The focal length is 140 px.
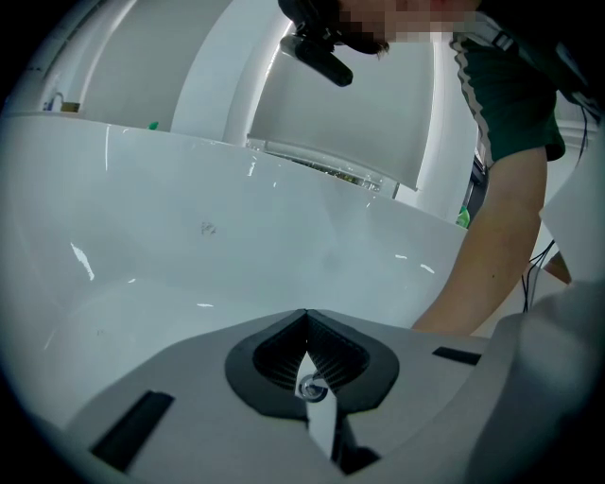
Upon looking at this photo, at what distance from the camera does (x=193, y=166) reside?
10.25 inches

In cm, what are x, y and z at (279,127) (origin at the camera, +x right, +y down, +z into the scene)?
(-8.9, -42.1, 43.1)

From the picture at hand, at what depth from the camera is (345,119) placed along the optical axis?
1.412 ft

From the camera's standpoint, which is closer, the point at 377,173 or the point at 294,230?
the point at 294,230

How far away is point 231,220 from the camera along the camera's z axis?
0.998 ft

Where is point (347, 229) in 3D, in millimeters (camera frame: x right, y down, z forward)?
(103, -32, 327)

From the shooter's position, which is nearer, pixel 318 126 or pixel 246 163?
pixel 246 163

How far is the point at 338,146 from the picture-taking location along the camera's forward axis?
0.47 metres

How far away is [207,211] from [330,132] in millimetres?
490

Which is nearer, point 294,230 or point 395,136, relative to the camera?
point 294,230

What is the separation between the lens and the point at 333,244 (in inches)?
13.16

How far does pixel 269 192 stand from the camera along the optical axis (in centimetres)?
29.4

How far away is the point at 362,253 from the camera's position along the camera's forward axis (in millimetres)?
339

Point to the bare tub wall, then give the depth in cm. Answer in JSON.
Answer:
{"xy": [237, 237], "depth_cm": 31.4}

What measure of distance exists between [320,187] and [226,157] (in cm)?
22.0

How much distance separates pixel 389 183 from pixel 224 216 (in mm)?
811

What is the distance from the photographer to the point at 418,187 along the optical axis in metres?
0.54

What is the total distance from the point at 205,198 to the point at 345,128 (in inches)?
20.91
